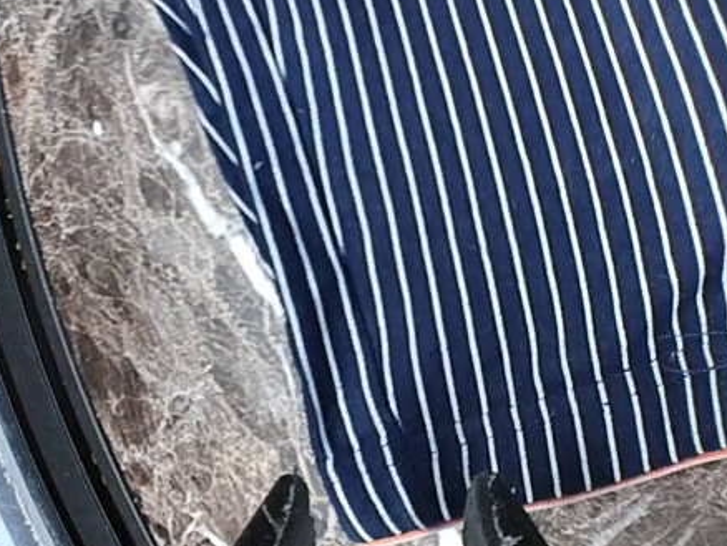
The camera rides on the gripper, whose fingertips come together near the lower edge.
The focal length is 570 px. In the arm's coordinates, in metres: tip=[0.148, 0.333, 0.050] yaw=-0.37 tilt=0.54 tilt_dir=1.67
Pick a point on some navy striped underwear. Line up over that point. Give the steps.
Navy striped underwear: at (565, 113)
Spot straight below the gripper: (427, 463)
Error right in the image: about 0.032 m
Error up in the image: about 0.079 m
Image right, in the arm's axes = (cos(yaw), sin(yaw)) = (cos(-0.37), sin(-0.37)) = (0.932, -0.362)
Image up, in the arm's axes = (-sin(yaw), cos(yaw)) = (0.362, 0.932)
Move = error right * image right + error up * image up = 0.032 * (0.932, -0.362) + 0.079 * (0.362, 0.932) = (0.058, 0.062) m
Target = tip + move = (0.148, 0.333) + (0.058, 0.062) = (0.206, 0.395) m
Length of the move = sqrt(0.058^2 + 0.062^2) = 0.085 m
Lined up before moving (within 0.02 m)? 0.085 >= 0.02, so no
